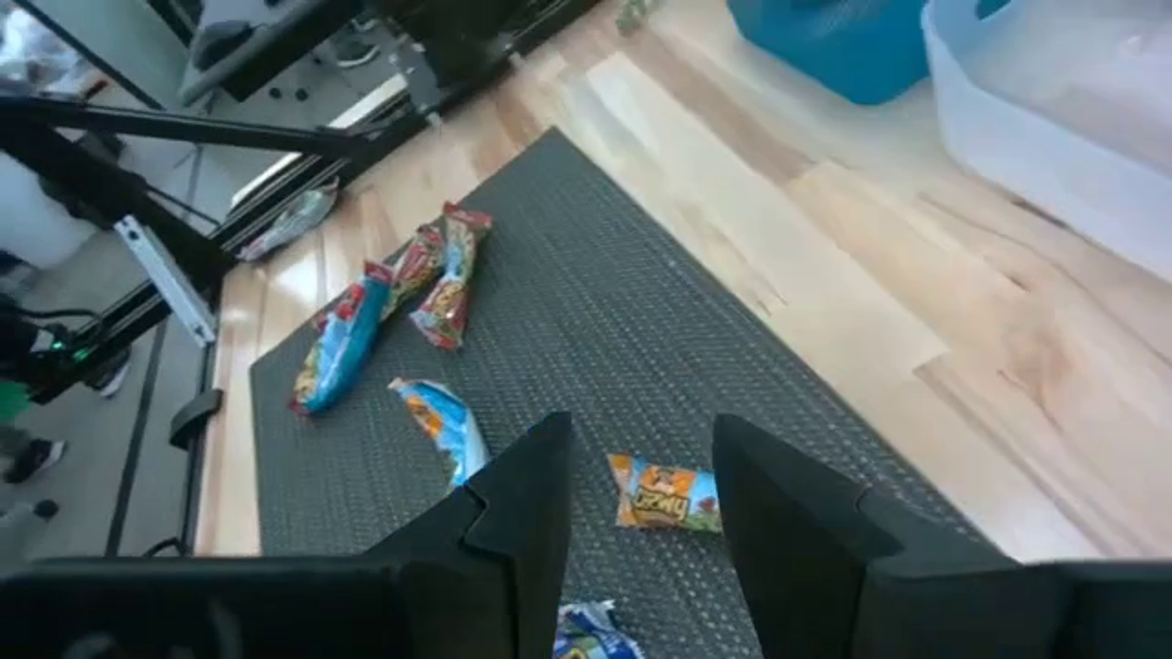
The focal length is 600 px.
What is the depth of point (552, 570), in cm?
8.3
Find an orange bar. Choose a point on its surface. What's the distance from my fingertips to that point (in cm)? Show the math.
Where the fingertips would meet: at (647, 435), depth ≈ 10.9 cm
Orange bar: at (661, 495), depth ≈ 27.7 cm
Forward = object depth − fingertip depth = 27.7 − 10.9 = 16.8 cm
Right of the fingertips ≈ 2.3 cm
Down from the fingertips ≈ 5.6 cm
Distance = √(forward² + right² + down²) = √(16.8² + 2.3² + 5.6²) = 17.9 cm
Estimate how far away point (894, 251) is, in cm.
32.2
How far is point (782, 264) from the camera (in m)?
0.350
